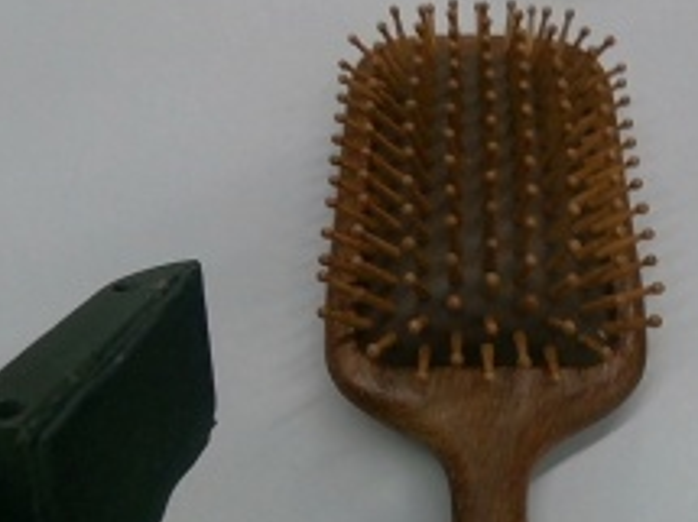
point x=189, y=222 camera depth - 8.7 in.
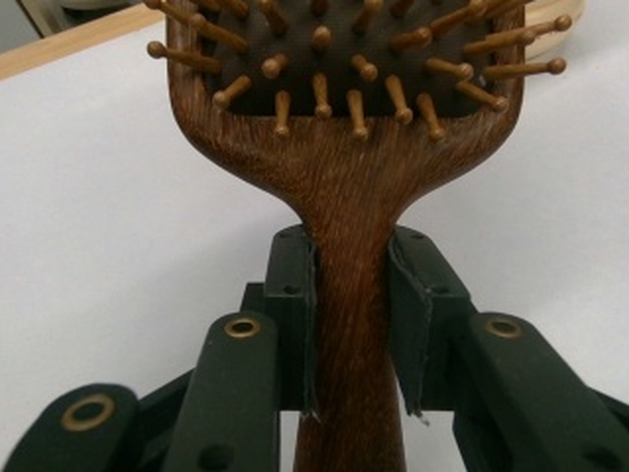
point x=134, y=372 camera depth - 6.7 in.
